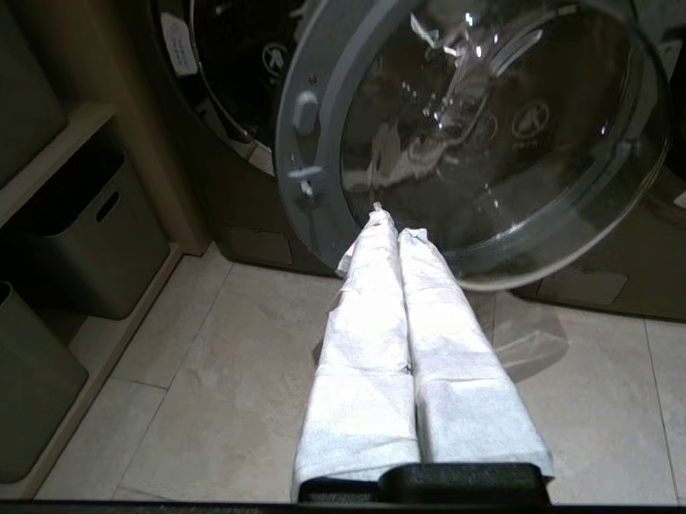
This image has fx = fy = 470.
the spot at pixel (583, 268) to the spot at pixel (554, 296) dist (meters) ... 0.127
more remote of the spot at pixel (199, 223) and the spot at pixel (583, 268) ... spot at pixel (199, 223)
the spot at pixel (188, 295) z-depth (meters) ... 1.283
